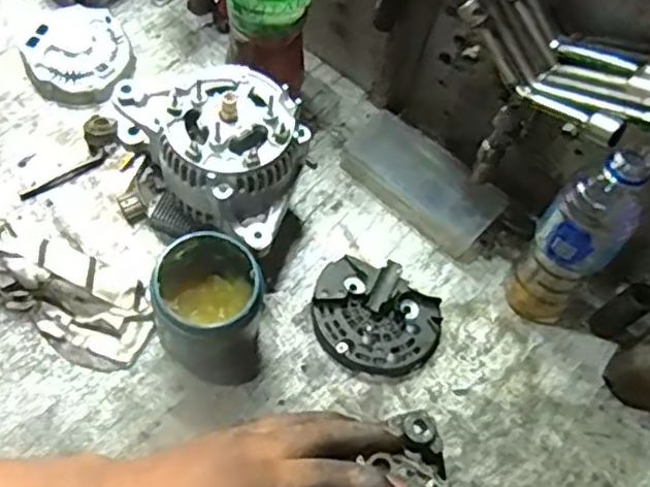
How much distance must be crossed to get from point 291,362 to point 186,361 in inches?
3.79

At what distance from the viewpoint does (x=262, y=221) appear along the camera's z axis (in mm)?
605

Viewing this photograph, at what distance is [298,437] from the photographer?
421 mm

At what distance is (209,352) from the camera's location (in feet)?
2.02

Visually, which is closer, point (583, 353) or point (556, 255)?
point (556, 255)

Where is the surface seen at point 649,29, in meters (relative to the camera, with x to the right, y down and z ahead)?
(0.229, -0.153, 0.524)

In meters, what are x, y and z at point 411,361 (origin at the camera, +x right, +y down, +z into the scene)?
(0.075, 0.107, 0.633)

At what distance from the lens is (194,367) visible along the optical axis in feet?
2.00

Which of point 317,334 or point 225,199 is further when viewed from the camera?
point 317,334

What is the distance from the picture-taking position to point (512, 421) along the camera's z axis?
0.64 meters

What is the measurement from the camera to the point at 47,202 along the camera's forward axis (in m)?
0.67

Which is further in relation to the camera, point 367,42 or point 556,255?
point 367,42

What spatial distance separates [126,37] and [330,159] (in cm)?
27.2

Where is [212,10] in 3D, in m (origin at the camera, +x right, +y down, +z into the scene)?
(-0.134, -0.273, 0.796)

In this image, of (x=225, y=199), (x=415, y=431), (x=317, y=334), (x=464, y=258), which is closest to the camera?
(x=415, y=431)

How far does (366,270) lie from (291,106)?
0.17 metres

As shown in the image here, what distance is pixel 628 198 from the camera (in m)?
0.55

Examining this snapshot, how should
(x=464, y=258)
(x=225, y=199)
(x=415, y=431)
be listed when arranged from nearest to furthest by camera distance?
(x=415, y=431) < (x=225, y=199) < (x=464, y=258)

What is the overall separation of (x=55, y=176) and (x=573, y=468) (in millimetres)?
559

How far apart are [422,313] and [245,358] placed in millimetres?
171

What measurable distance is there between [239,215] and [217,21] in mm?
315

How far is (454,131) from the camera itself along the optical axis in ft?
2.45

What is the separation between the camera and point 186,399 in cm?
59.8
